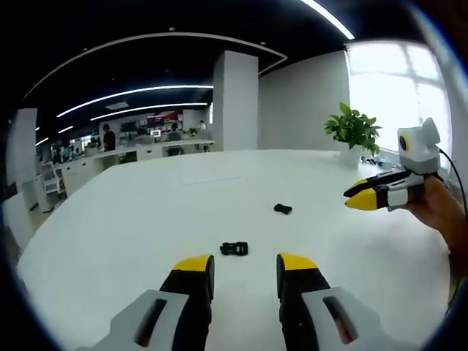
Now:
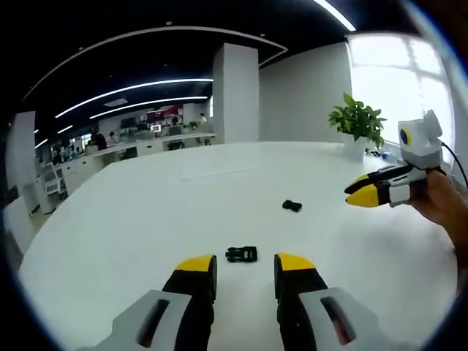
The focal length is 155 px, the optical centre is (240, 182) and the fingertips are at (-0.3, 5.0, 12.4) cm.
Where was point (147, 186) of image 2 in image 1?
[148, 188]
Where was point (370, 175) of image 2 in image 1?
[368, 179]
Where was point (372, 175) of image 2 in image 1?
[371, 180]
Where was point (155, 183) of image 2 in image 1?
[156, 186]
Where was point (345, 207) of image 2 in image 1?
[342, 211]
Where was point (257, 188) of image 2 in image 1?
[253, 193]
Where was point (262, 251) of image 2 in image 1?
[253, 248]
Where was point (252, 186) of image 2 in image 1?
[248, 191]
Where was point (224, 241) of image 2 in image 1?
[219, 238]
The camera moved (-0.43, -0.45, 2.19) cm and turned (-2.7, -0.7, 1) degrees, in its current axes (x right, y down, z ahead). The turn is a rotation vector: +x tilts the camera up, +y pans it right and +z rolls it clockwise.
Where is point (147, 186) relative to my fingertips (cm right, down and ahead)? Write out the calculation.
Same point in image 1: (148, 188)
Lens distortion: too large to triangulate
Depth by eye ≈ 29.8 cm
Right of the camera ≈ -20.5 cm
Down from the camera ≈ 0.9 cm
Offset = (right, down, depth) - fingertips = (-20.5, 0.9, 29.8) - (-0.3, 5.0, 12.4) = (-20.2, -4.1, 17.4) cm
Between the fingers? no
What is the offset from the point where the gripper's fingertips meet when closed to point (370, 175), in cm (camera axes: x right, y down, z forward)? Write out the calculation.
Same point in image 1: (368, 179)
Lens distortion: too large to triangulate
Depth by eye ≈ 16.3 cm
Right of the camera ≈ 18.6 cm
Down from the camera ≈ -1.0 cm
Offset = (right, down, depth) - fingertips = (18.6, -1.0, 16.3) - (-0.3, 5.0, 12.4) = (18.9, -6.0, 3.9) cm
Between the fingers? no
